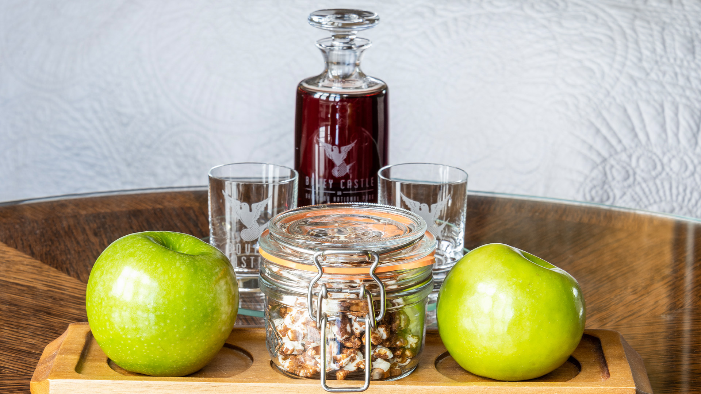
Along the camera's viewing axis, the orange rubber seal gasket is 55.4 centimetres out.
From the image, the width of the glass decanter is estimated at 6.7 centimetres.
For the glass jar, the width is 10.2 centimetres.
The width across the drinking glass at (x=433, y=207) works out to 5.9 centimetres.
